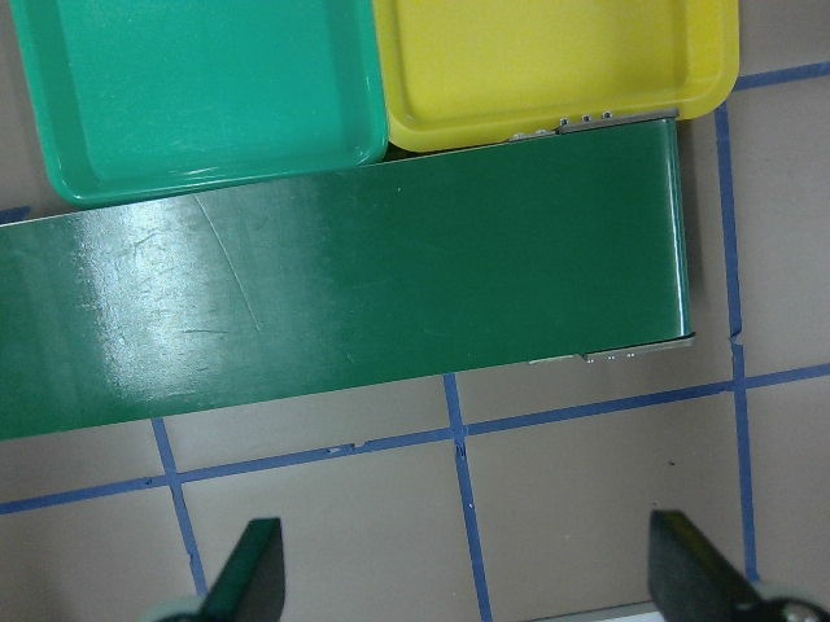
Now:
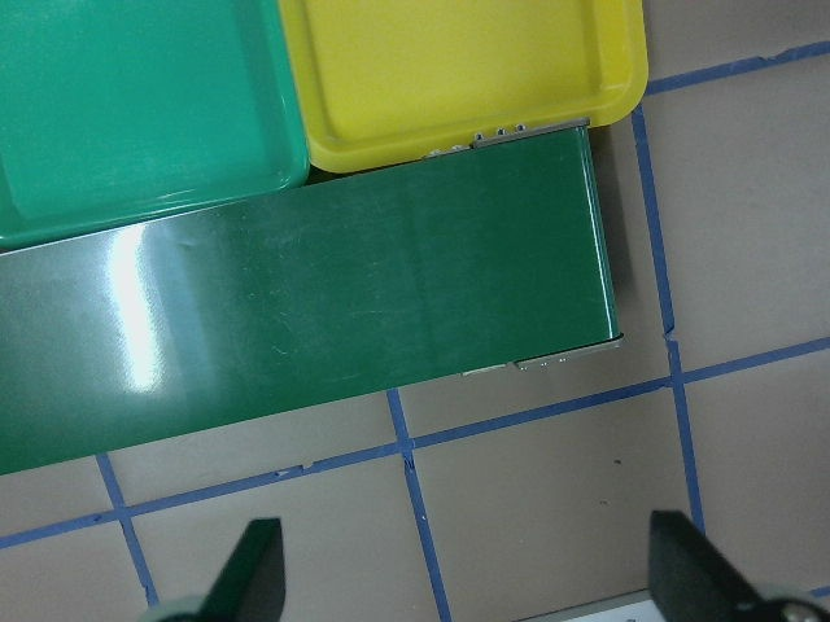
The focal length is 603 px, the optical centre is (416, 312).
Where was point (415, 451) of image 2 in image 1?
[468, 438]
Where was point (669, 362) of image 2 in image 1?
[733, 365]
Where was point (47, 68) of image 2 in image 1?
[132, 30]
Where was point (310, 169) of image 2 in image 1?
[388, 146]
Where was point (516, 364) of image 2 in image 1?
[584, 356]
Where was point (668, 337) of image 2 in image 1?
[734, 340]
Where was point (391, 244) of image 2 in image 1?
[467, 226]
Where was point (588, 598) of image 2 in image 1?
[629, 599]
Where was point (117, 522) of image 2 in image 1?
[167, 488]
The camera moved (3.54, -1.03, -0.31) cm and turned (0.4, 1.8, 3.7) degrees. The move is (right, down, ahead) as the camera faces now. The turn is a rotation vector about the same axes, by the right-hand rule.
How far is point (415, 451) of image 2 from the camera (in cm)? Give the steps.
Match in image 1: (468, 438)
Lens distortion: small
Corrected for the turn = (468, 438) rotated by (-0.4, -1.8, -3.7) degrees = (457, 439)
Parallax in x = 457 - 415 = 42 px
Pixels from centre = 457 - 416 = 41 px
Depth = (focal length * move right - pixels from centre * move ahead) / parallax = (603 * 3.54 - 41 * (-0.31)) / 42 = (2134.62 - (-12.71)) / 42 = 2147.33 / 42 = 51.1 cm
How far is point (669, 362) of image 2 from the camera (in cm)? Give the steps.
Match in image 1: (733, 365)
Lens distortion: small
Corrected for the turn = (733, 365) rotated by (-0.4, -1.8, -3.7) degrees = (712, 349)
Parallax in x = 712 - 669 = 43 px
Pixels from centre = 712 - 416 = 296 px
Depth = (focal length * move right - pixels from centre * move ahead) / parallax = (603 * 3.54 - 296 * (-0.31)) / 43 = (2134.62 - (-91.76)) / 43 = 2226.38 / 43 = 51.8 cm
